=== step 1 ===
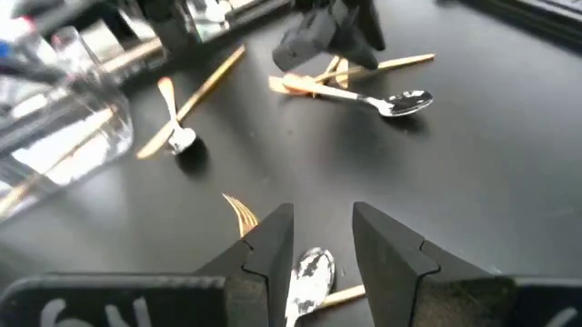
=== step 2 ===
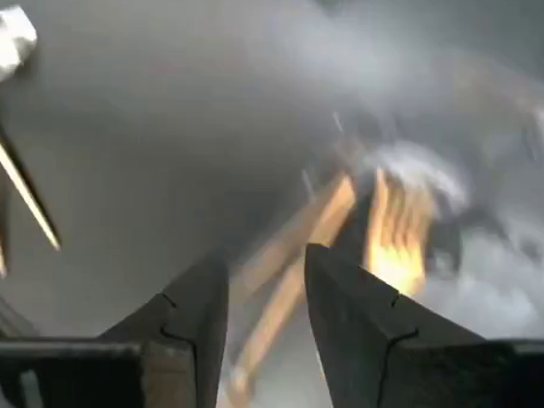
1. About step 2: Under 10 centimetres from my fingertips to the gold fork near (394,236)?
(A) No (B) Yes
(A) No
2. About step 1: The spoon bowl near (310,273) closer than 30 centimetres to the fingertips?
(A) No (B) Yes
(B) Yes
